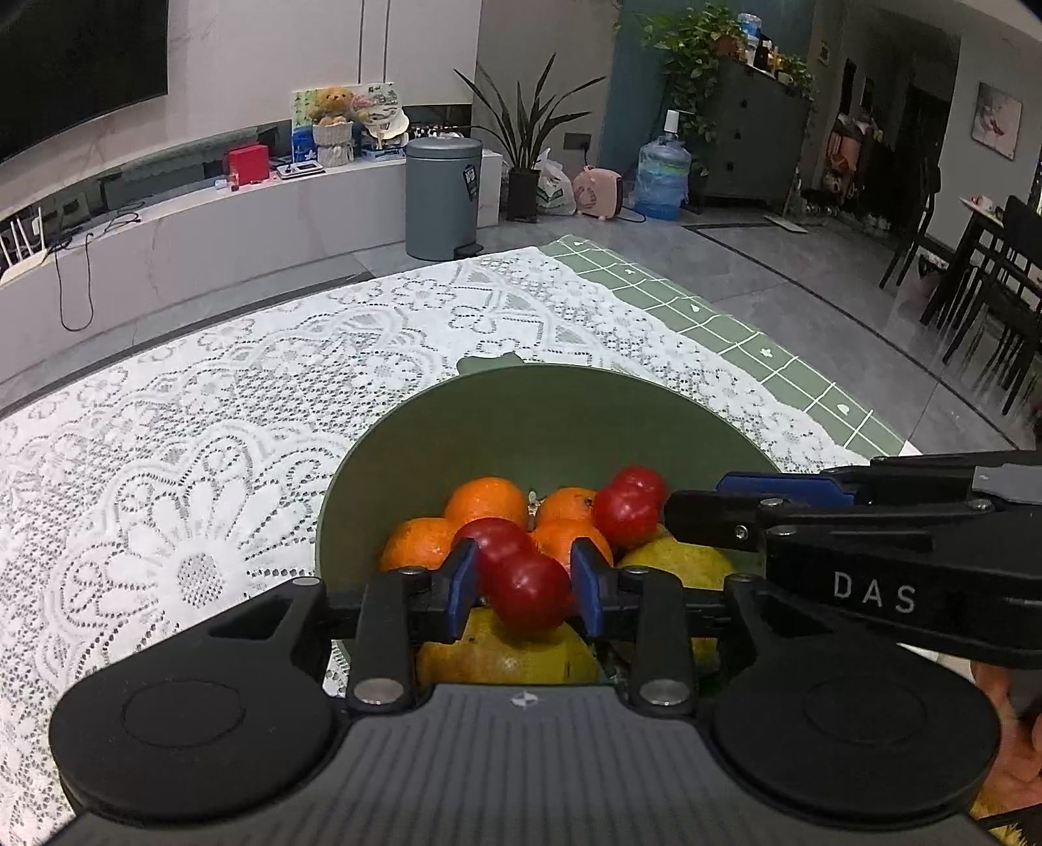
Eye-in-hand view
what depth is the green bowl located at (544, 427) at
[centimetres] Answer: 25.4 centimetres
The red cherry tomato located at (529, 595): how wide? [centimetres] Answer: 2.6 centimetres
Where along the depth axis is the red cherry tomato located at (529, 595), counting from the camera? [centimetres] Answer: 15.0 centimetres
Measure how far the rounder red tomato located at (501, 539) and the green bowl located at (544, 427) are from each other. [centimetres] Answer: 9.3 centimetres
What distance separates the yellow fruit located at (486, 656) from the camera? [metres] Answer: 0.152 metres
